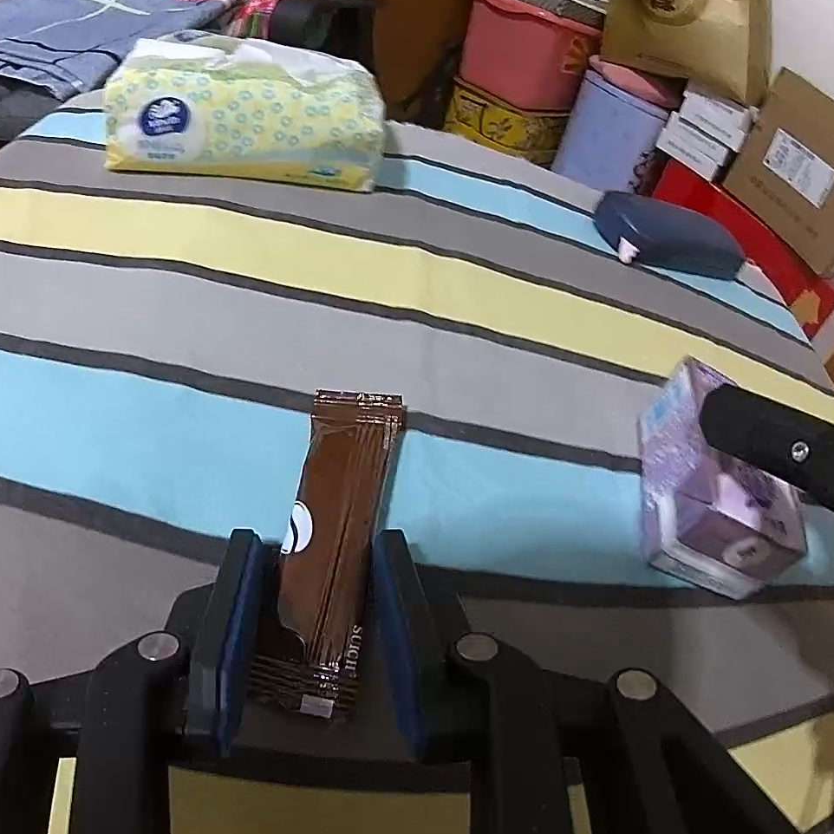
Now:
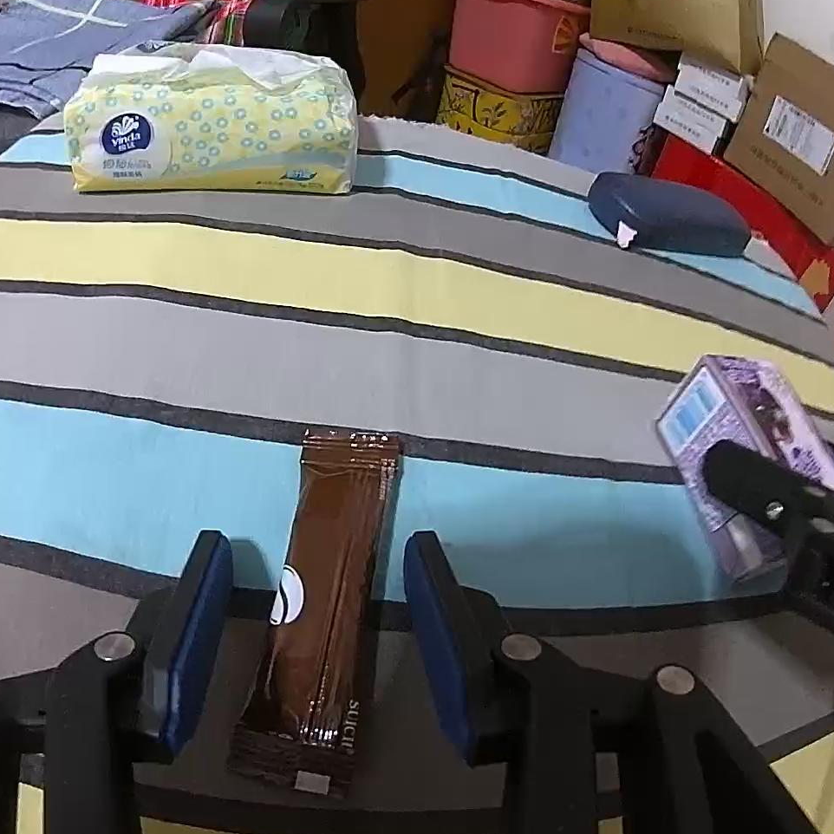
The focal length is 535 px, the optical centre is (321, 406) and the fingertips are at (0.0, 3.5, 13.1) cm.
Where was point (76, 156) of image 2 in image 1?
[112, 134]
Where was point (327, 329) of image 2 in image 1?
[352, 314]
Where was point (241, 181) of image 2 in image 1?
[269, 172]
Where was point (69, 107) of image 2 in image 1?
[110, 87]
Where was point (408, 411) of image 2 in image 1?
[428, 394]
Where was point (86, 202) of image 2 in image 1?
[118, 180]
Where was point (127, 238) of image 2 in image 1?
[162, 217]
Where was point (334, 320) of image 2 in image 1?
[358, 307]
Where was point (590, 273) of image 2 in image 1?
[594, 284]
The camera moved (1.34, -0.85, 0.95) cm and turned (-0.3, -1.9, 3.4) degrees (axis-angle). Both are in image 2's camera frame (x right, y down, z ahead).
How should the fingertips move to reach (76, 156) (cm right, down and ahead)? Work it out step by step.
In image 1: (112, 134)
Lens distortion: too large to triangulate
Depth ≈ 20.4 cm
Right of the camera ≈ -11.1 cm
Down from the camera ≈ -11.3 cm
From the fingertips = (right, down, depth) - fingertips = (-11.1, -11.3, 20.4) - (0.0, 3.5, 13.1) = (-11.1, -14.8, 7.3) cm
Between the fingers? no
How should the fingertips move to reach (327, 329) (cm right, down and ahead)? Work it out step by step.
In image 1: (352, 314)
Lens distortion: small
With the camera's turn undone = (352, 314) rotated by (0.3, 1.9, -3.4) degrees = (364, 309)
Disparity in x = 364 - 327 = 37 px
Pixels from centre = 364 - 321 = 43 px
Depth = (focal length * move right - pixels from centre * move ahead) / disparity = (535 * 1.34 - 43 * 0.95) / 37 = (716.9 - 40.85) / 37 = 676.05 / 37 = 18.3 cm
Right of the camera = (x - centre x) * depth / focal length = (327 - 321) * 18.3 / 535 = 0.2 cm
Down from the camera = (y - centre y) * depth / focal length = (329 - 406) * 18.3 / 535 = -2.6 cm
From the fingertips = (right, down, depth) - fingertips = (0.2, -2.6, 18.3) - (0.0, 3.5, 13.1) = (0.2, -6.1, 5.2) cm
Between the fingers? no
